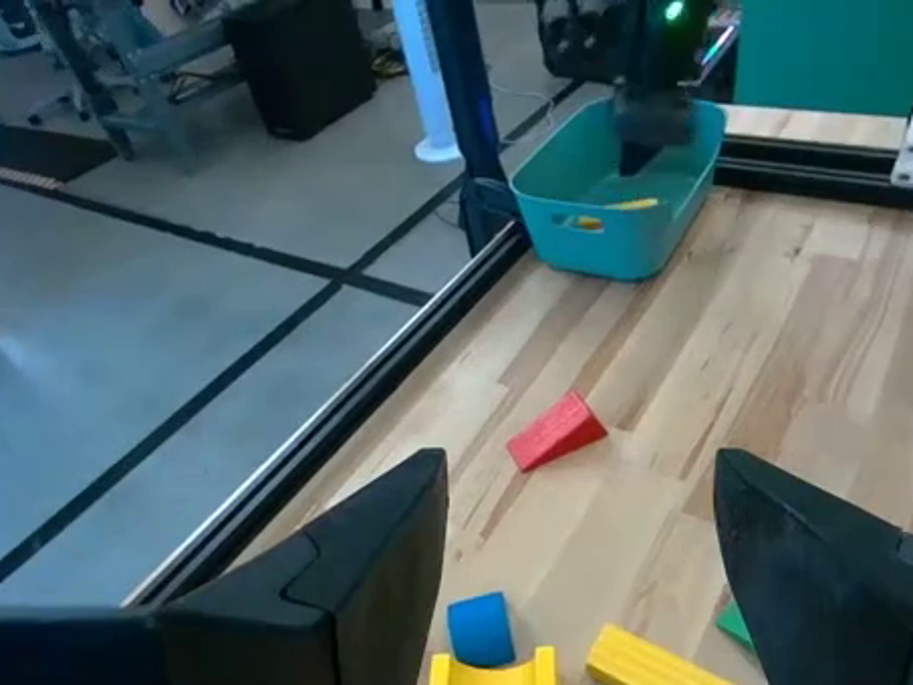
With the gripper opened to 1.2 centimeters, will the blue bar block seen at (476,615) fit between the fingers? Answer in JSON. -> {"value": false}
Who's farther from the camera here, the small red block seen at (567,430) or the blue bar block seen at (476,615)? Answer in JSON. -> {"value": "small red block"}
